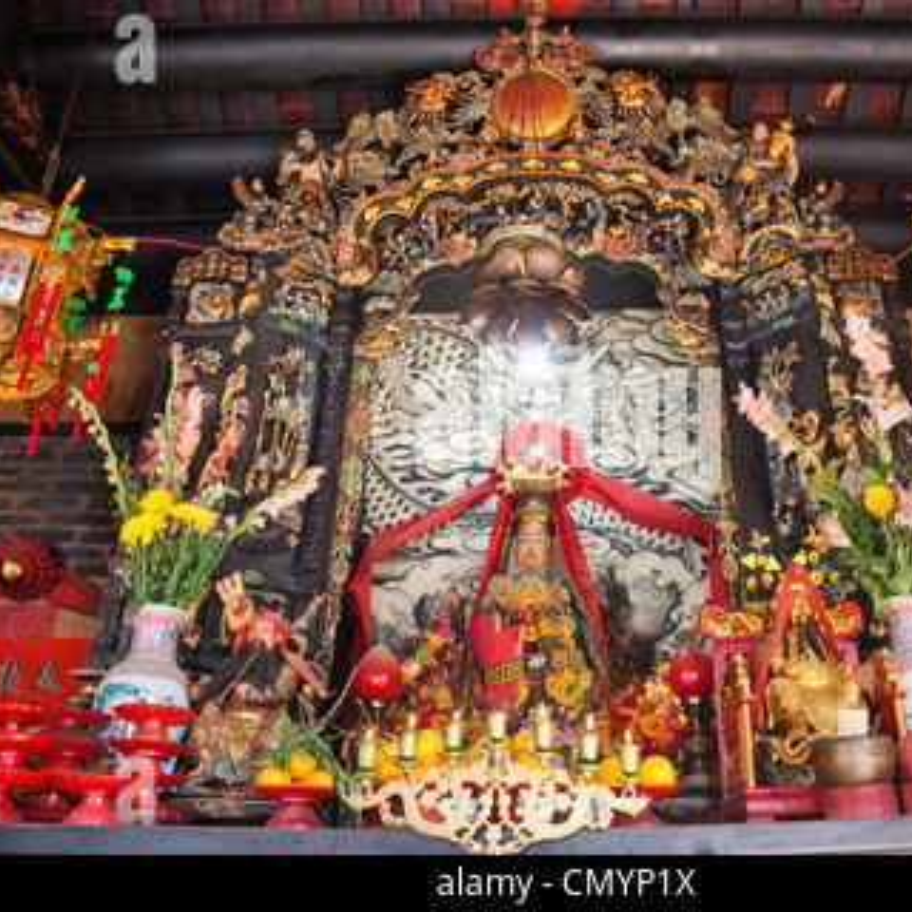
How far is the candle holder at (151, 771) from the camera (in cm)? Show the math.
Edge pixels: (155, 703), (145, 825)
Physical size ≈ 34.0 cm
Size in pixels = √((155 − 145)² + (825 − 703)²) = 122 px
Focal length ≈ 890 px
Distance from the camera = focal length × physical size / size in pixels = 890 × 34.0 / 122 = 248.0 cm
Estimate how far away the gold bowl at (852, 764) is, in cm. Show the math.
Edge pixels: (808, 761), (896, 756)
Physical size ≈ 23.4 cm
Size in pixels = √((896 − 808)² + (761 − 756)²) = 88 px
Distance from the camera = focal length × physical size / size in pixels = 890 × 23.4 / 88 = 236.7 cm
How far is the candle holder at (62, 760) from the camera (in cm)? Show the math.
Edge pixels: (82, 708), (53, 821)
Physical size ≈ 33.8 cm
Size in pixels = √((82 − 53)² + (821 − 708)²) = 117 px
Distance from the camera = focal length × physical size / size in pixels = 890 × 33.8 / 117 = 257.1 cm
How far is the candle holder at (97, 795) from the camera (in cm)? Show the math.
Edge pixels: (51, 778), (133, 782)
Physical size ≈ 20.8 cm
Size in pixels = √((133 − 51)² + (782 − 778)²) = 82 px
Distance from the camera = focal length × physical size / size in pixels = 890 × 20.8 / 82 = 225.8 cm
